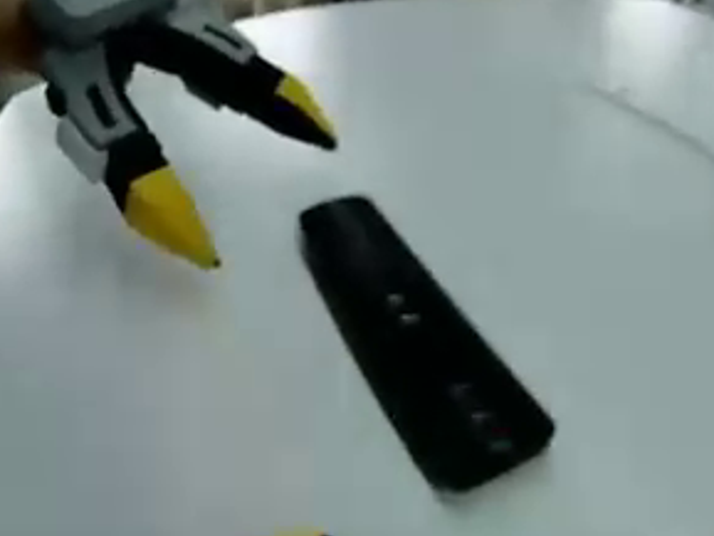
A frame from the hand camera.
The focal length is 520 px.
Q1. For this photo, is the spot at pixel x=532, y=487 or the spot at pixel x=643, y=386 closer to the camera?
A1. The spot at pixel x=532, y=487, it seems.

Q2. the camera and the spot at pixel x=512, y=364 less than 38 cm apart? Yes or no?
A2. Yes.

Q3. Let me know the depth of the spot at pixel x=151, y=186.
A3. About 20.5 cm from the camera.

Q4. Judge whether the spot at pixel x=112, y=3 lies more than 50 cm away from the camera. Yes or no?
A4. No.

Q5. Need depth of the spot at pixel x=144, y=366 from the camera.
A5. Depth: 19.5 cm.

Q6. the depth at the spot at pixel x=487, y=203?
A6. The camera is 25.6 cm from the spot at pixel x=487, y=203.

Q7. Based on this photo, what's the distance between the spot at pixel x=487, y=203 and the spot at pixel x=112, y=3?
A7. That's roughly 21.1 cm.

